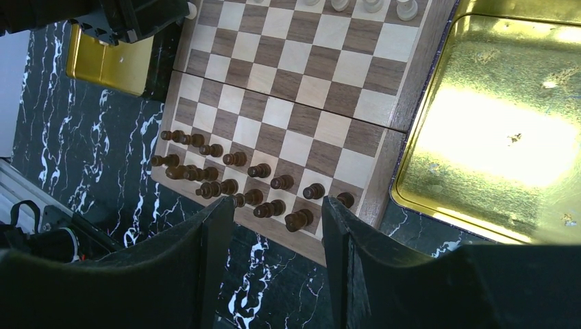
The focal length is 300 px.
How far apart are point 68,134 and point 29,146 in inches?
5.08

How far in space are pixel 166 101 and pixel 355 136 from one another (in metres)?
0.243

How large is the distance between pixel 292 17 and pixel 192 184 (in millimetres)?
217

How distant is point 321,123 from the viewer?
28.6 cm

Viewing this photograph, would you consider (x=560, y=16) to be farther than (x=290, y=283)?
No

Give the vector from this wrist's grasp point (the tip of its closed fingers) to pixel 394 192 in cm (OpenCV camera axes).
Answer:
(9.9, 0.5, 11.4)

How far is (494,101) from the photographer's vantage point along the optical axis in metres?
0.244

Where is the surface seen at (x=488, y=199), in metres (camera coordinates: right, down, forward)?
(0.166, 0.027, 0.248)

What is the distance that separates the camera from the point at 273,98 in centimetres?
30.8

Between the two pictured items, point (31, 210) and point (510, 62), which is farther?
point (31, 210)

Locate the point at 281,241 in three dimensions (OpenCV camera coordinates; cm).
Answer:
(-1.0, 7.7, 30.9)

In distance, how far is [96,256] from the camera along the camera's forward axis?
1.556 ft

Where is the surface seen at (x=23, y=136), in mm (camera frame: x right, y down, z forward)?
(-519, -61, 571)

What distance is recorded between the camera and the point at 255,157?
319 mm

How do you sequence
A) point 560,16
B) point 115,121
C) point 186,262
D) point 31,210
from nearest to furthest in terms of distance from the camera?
point 186,262 < point 560,16 < point 115,121 < point 31,210

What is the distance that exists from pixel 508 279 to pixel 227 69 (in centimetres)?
33.7

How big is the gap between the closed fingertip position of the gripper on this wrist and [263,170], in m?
0.157

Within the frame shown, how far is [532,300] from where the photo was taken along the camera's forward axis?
0.030 metres

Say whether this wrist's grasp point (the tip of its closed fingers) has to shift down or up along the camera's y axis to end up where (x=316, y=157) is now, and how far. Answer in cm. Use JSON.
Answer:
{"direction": "up", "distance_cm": 2.7}

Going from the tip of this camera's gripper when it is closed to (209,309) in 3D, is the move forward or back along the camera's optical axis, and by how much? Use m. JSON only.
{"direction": "back", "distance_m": 0.043}

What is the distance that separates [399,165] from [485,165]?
0.070 meters

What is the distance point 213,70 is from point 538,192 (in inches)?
13.06

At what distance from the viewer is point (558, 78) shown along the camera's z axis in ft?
0.742

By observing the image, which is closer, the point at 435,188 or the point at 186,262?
the point at 186,262

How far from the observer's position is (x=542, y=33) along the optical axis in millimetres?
230

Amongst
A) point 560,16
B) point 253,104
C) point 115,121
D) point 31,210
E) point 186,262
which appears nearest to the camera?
point 186,262

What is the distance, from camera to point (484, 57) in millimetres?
246
